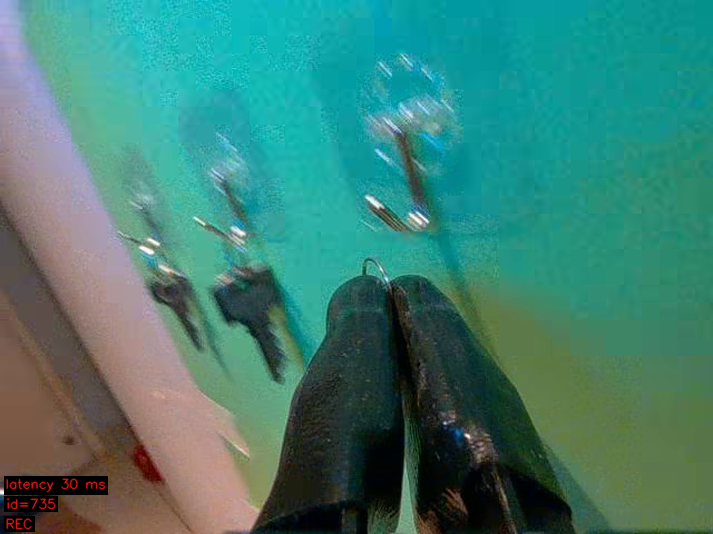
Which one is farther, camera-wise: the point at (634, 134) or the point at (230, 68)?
The point at (230, 68) is the farther one.
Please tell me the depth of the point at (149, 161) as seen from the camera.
About 0.228m.
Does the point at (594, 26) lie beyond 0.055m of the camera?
yes
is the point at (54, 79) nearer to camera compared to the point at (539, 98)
no
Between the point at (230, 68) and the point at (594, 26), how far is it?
They're about 0.110m apart.
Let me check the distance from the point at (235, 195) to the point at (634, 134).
About 0.137m, straight-line.
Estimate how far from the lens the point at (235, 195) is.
It's roughly 0.176m from the lens.
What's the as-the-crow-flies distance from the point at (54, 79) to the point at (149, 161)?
Looks like 0.129m.
